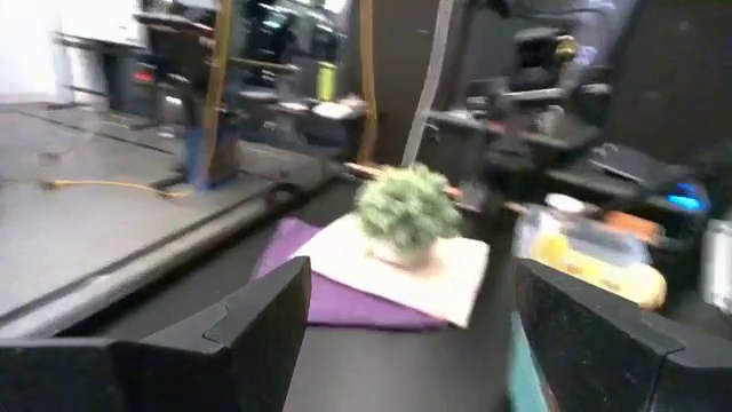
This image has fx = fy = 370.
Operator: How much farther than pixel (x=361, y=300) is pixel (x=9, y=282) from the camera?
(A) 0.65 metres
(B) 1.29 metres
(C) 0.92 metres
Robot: B
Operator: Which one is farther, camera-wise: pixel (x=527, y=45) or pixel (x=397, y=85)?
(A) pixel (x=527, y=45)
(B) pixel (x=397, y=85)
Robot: B
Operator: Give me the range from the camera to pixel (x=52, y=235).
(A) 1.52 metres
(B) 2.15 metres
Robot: B
